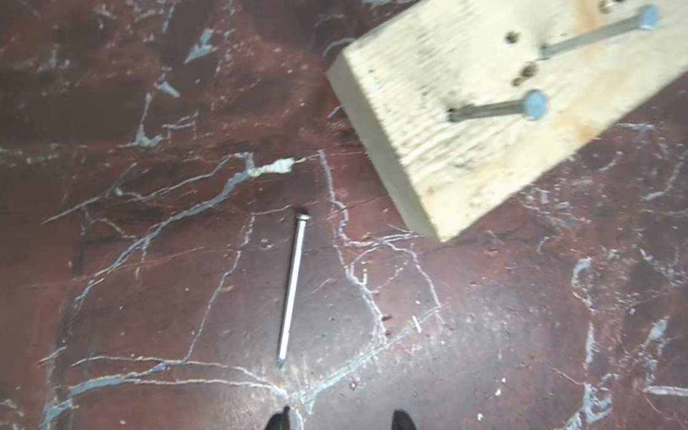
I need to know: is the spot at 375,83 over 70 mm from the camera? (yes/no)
yes
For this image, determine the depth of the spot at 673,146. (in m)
0.225 m
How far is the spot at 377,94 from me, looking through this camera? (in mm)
147 mm
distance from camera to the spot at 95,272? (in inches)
6.7 in
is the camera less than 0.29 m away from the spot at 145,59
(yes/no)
yes
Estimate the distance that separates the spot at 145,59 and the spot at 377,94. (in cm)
9.9 cm
